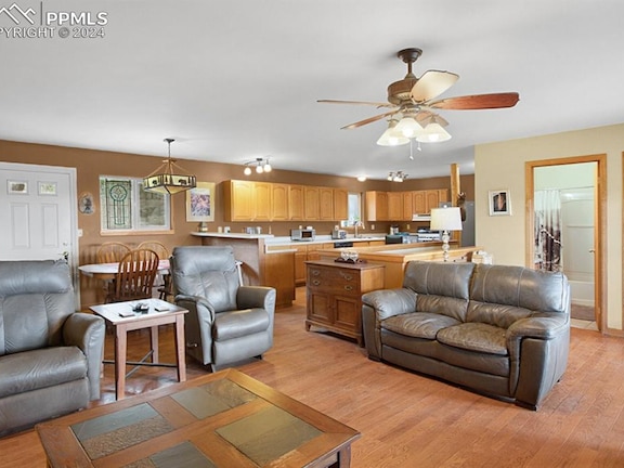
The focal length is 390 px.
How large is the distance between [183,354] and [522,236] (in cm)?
448

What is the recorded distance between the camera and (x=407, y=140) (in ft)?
9.73

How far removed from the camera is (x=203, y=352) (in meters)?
3.36

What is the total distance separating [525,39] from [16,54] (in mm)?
3310

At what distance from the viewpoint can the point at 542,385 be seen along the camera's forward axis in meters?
2.64

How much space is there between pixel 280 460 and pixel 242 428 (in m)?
0.29

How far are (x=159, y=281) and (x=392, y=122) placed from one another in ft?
12.6

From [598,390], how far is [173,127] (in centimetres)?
482

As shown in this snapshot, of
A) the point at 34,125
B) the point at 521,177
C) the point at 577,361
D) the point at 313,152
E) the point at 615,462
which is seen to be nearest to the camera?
the point at 615,462

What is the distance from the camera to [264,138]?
17.1ft

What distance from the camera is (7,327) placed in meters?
2.81

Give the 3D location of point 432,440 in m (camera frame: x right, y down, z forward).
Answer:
(0.73, 1.25, 2.34)

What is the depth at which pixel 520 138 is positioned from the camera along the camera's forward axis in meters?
5.16

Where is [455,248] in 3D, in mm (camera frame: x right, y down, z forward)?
(1984, 203, 5353)

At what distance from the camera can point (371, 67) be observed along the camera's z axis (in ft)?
9.37

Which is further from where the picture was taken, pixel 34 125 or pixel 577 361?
pixel 34 125

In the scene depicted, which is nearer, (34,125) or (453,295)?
(453,295)

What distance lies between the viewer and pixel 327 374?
337 centimetres

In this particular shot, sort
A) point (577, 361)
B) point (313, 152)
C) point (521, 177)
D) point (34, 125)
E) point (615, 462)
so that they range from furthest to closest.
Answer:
point (313, 152) > point (521, 177) > point (34, 125) > point (577, 361) > point (615, 462)

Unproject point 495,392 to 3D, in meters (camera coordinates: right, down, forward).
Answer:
(1.35, 1.17, 2.85)

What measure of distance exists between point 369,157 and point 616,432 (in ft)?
17.1

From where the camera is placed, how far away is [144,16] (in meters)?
2.16

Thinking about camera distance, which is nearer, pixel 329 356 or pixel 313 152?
pixel 329 356
